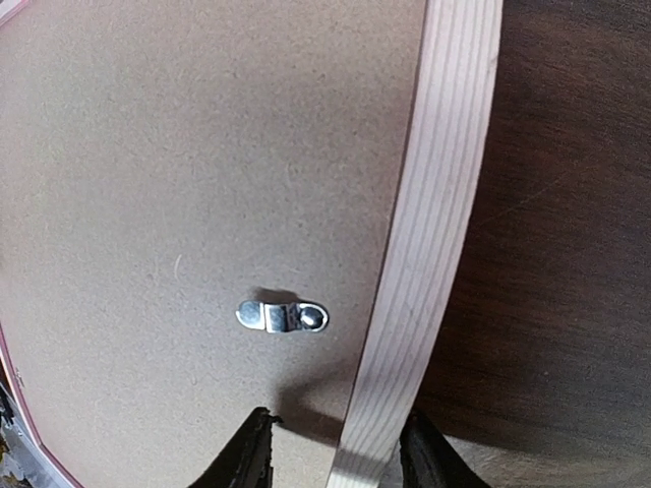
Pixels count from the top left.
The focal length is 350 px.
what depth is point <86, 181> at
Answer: 0.127 m.
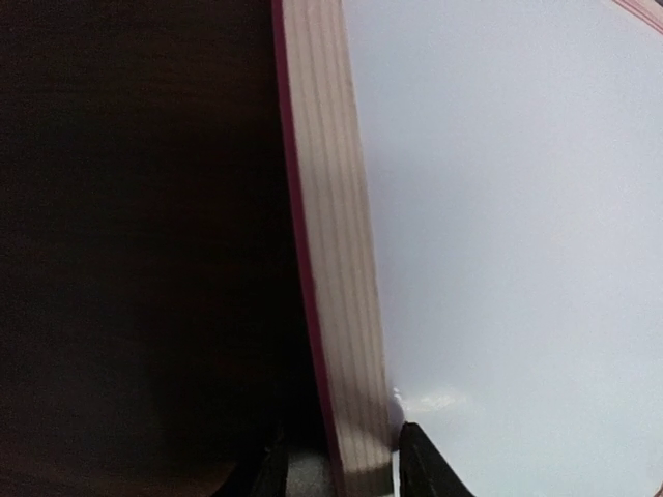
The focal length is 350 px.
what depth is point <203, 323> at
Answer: 0.085 m.
